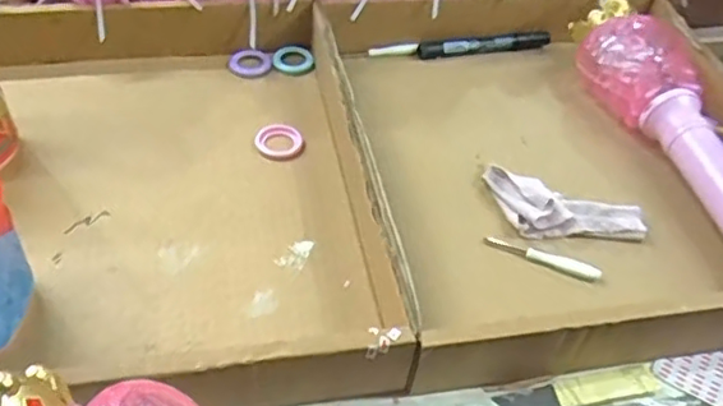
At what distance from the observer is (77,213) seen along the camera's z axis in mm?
524

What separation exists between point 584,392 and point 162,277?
0.930 ft

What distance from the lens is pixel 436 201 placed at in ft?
1.88

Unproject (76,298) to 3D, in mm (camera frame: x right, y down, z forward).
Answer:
(-186, 62, 475)

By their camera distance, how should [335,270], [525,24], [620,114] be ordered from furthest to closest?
[525,24] > [620,114] > [335,270]

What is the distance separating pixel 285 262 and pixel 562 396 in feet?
0.66

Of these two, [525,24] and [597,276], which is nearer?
[597,276]

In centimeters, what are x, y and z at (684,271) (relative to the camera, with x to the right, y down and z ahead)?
(23.6, 5.0, 53.5)

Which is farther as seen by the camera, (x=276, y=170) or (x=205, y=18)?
(x=205, y=18)

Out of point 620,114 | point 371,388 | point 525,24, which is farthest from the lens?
point 525,24

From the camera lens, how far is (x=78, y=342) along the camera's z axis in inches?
17.83

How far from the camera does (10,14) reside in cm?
60.2

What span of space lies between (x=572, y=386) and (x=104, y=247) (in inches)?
12.79

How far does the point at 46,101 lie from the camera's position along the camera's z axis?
603 millimetres

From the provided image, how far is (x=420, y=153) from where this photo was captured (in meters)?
0.61

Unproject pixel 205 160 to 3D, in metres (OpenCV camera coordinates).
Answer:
(-0.123, -0.034, 0.572)

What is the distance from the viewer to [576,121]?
653mm

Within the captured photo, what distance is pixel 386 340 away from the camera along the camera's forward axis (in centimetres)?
40.9

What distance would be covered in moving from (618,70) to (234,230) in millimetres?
353

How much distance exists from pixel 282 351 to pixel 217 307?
0.314 ft

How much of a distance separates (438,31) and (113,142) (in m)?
0.32

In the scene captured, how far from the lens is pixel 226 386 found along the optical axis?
43.2 centimetres

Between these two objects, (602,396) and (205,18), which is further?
(205,18)
